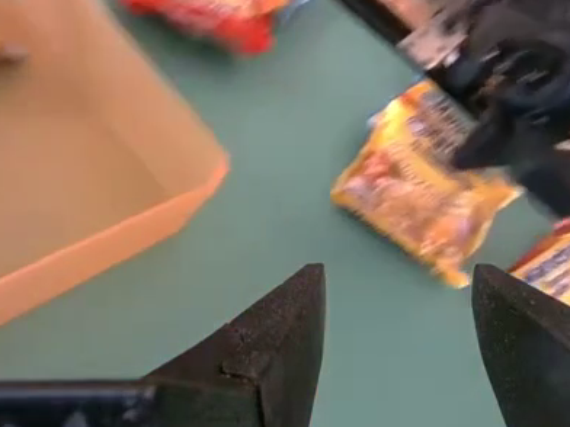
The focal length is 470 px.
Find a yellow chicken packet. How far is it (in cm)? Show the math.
Pixel: (429, 204)
Edge pixels: (371, 137), (490, 222)
Apparent span = √((490 - 371)² + (222 - 137)²) = 146 px
Physical span ≈ 12.5 cm
Depth = focal length × physical span / apparent span = 470 × 12.5 / 146 = 40.2 cm
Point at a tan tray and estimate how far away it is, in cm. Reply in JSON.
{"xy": [57, 160], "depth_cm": 29.6}
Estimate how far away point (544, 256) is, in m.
0.436
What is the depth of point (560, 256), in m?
0.436
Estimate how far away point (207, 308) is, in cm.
29.5
